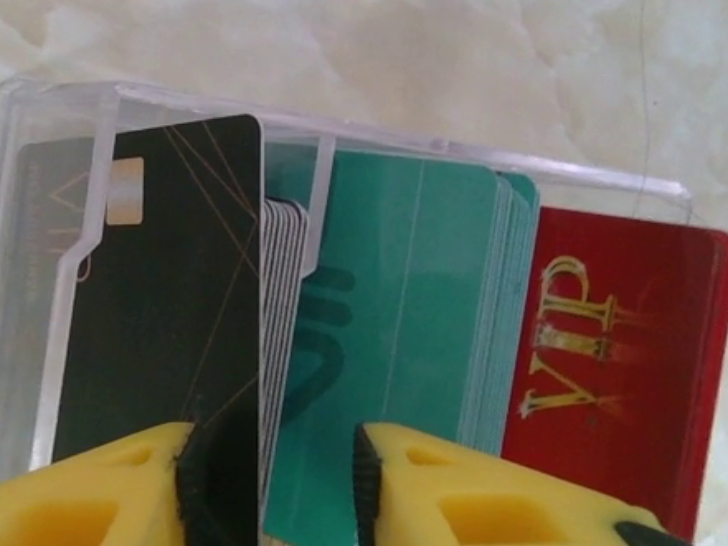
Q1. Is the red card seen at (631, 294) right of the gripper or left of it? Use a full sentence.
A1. The red card seen at (631, 294) lies to the gripper's right.

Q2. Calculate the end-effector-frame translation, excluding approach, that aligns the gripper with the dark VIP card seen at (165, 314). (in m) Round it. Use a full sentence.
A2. In its own frame, the gripper should go toward the dark VIP card seen at (165, 314) by 0.02 metres left and 0.02 metres up.

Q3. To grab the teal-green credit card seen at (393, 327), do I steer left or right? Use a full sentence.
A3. Relative to my fingers, the teal-green credit card seen at (393, 327) is on my right.

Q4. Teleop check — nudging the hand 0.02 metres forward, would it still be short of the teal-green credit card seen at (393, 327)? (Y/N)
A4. N

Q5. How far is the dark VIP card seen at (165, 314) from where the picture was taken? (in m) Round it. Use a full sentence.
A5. From the viewpoint of this photo, the dark VIP card seen at (165, 314) is 0.09 metres away.

